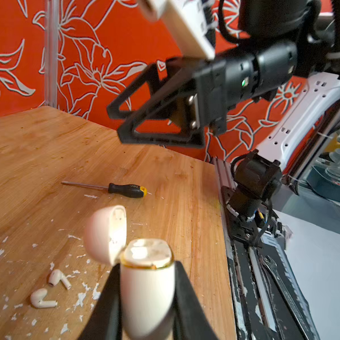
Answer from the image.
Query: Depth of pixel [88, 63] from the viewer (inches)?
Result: Roughly 28 inches from the viewpoint.
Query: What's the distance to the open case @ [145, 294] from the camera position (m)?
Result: 0.07 metres or so.
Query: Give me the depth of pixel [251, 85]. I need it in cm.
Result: The camera is 21 centimetres from pixel [251, 85].
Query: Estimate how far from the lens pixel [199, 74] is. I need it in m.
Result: Around 0.15 metres.
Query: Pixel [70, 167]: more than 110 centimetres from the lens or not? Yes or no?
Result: no
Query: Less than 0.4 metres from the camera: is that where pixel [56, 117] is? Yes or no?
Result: no
